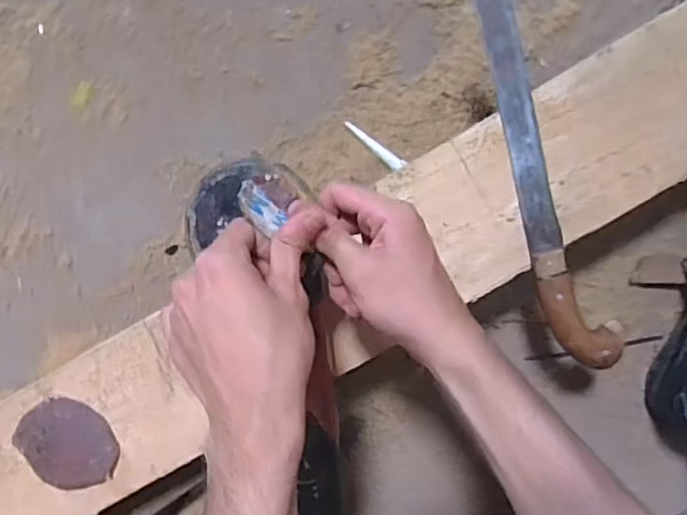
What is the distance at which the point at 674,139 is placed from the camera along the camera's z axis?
0.499 meters

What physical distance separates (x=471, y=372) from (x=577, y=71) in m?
0.284

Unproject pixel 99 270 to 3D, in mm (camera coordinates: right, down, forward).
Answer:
(-251, 17, 626)

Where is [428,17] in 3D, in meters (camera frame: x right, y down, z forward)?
(0.082, -0.227, 0.609)

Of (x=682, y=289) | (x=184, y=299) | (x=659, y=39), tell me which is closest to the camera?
(x=184, y=299)

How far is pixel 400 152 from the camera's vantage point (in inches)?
23.95

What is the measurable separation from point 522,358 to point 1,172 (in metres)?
0.565

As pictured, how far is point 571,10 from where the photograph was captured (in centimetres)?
60.1

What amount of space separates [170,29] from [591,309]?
0.498 meters

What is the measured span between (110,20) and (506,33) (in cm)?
38.3

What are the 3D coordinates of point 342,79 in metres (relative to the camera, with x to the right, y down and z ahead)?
(-0.001, -0.170, 0.612)

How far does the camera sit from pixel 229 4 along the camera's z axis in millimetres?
606

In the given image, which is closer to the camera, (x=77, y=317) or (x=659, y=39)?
(x=659, y=39)

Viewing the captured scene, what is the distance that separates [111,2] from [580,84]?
44.4cm

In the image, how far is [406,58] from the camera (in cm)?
60.9

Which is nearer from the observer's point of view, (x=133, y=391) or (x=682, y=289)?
(x=133, y=391)

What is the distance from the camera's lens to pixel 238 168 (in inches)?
14.94

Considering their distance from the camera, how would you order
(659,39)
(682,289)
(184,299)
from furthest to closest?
(682,289) > (659,39) > (184,299)

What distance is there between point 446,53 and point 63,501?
1.773ft

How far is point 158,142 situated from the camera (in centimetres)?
61.4

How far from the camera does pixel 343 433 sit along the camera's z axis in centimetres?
61.7

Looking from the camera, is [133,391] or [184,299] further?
[133,391]

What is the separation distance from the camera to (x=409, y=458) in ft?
2.009
